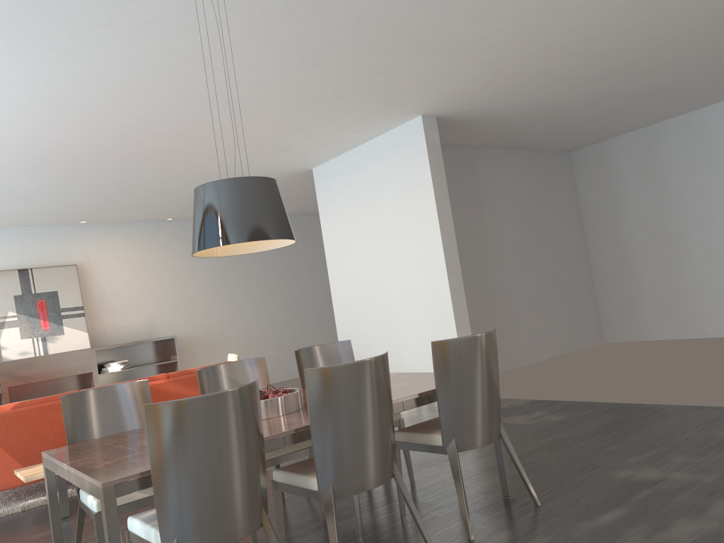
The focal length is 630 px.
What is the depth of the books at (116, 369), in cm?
961.0
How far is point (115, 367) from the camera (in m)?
9.593
